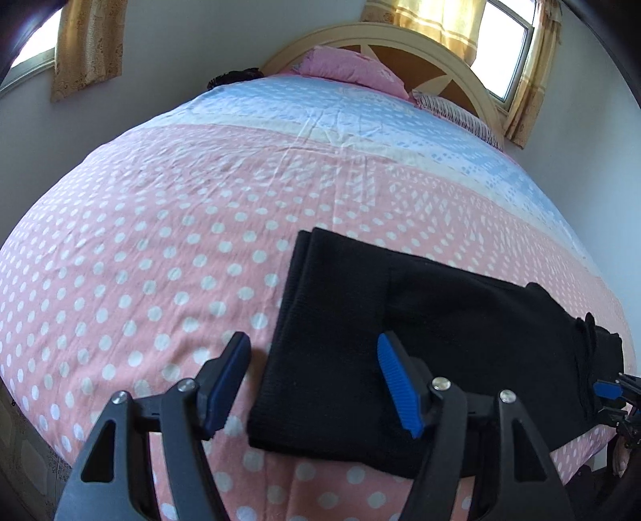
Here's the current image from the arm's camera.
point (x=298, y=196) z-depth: 21.3 centimeters
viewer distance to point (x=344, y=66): 94.0 centimeters
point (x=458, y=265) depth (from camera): 19.9 centimeters
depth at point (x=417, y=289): 13.7 centimeters
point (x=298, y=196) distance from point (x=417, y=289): 13.3 centimeters
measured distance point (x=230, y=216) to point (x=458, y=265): 20.1 centimeters
